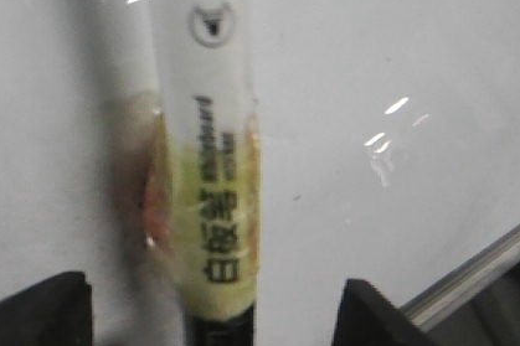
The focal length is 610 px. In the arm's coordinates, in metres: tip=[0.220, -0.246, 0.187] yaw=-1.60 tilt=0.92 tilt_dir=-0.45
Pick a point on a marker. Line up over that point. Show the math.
Marker: pixel (211, 211)
Spot straight below the gripper: (212, 321)
Gap right in the image ≈ -0.012 m
Gap up in the image ≈ 0.014 m
Image right, in the arm's axes = (cos(yaw), sin(yaw)) = (cos(-1.60), sin(-1.60)) = (-0.029, -1.000)
Image up, in the arm's axes = (-sin(yaw), cos(yaw)) = (1.000, -0.029)
Move = gap right · image right + gap up · image up = -0.012 · (-0.029, -1.000) + 0.014 · (1.000, -0.029) = (0.014, 0.012) m
Goal = tip + move = (0.220, -0.246) + (0.014, 0.012) = (0.234, -0.234) m
Distance to move = √(0.014² + 0.012²) = 0.018 m
Lined up before moving (within 0.02 m)? 0.018 < 0.02, so yes
